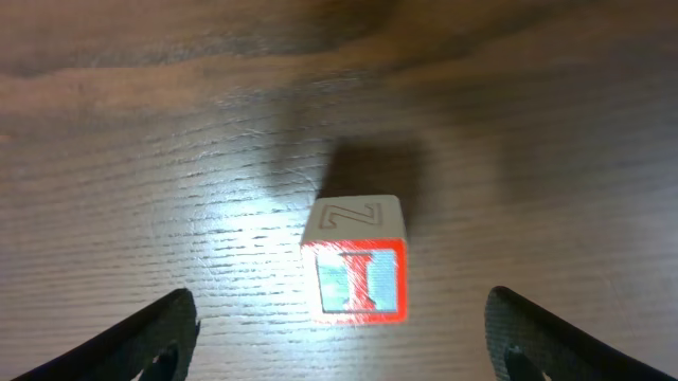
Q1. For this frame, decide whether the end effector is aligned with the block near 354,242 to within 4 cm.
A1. Yes

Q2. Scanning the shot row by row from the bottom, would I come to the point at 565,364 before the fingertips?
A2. Yes

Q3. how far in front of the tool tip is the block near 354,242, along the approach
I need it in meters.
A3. 0.008 m

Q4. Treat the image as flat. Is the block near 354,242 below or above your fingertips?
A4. Above

